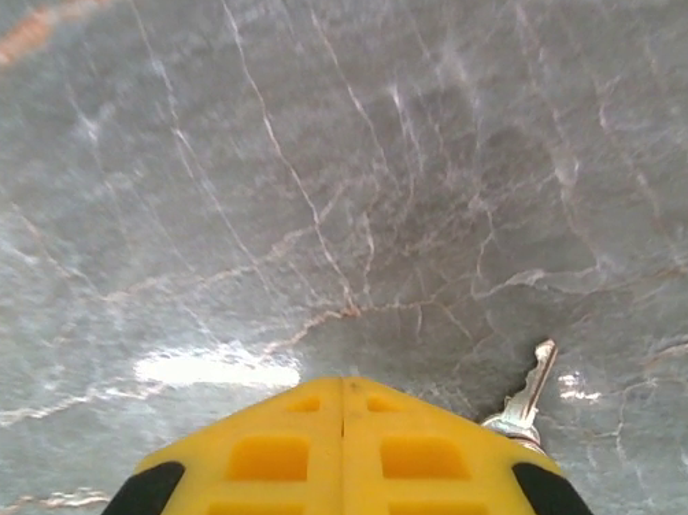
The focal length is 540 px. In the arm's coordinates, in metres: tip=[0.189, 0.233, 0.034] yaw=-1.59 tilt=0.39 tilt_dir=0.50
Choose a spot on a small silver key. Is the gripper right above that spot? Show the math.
Small silver key: pixel (513, 422)
Spot straight below the gripper: (368, 356)
Offset right in the picture ≈ 0.030 m
Offset up in the picture ≈ -0.012 m
Picture right, in the arm's axes = (cos(yaw), sin(yaw)) = (cos(-1.59), sin(-1.59)) = (-0.019, -1.000)
Picture up, in the arm's axes = (-sin(yaw), cos(yaw)) = (1.000, -0.019)
Move = offset right * picture right + offset up * picture up = 0.030 * (-0.019, -1.000) + (-0.012) * (1.000, -0.019) = (-0.013, -0.030) m
New position = tip + move = (0.189, 0.233) + (-0.013, -0.030) = (0.176, 0.203) m
Length of the move = sqrt((-0.013)^2 + (-0.030)^2) = 0.033 m
Lined up (within 0.02 m)? 0.033 >= 0.02, so no
